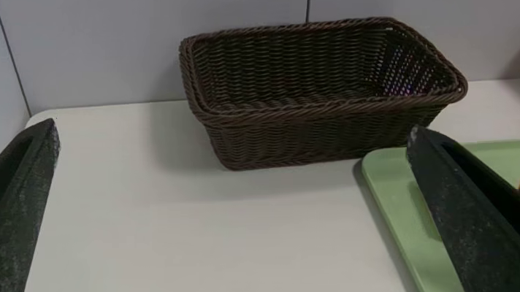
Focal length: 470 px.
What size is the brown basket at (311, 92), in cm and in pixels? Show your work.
Physical size ≈ 29.4 cm
Opposite edges: (189, 104), (464, 79)
Size in pixels = sqrt((464 - 189)^2 + (104 - 79)^2) = 276 px
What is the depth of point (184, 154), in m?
0.589
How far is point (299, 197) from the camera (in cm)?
51.0
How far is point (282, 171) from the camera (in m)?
0.549
